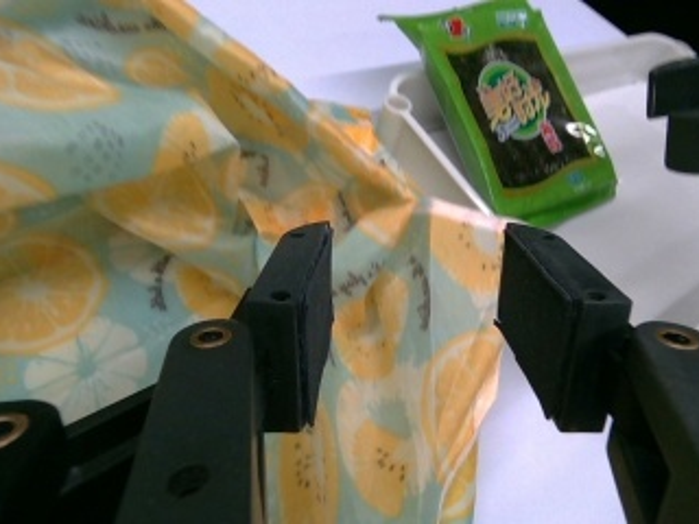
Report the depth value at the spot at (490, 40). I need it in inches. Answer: 11.2 in
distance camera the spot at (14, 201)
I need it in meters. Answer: 0.117 m
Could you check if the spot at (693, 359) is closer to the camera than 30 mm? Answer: No
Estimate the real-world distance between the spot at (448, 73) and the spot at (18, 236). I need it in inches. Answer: 8.7 in
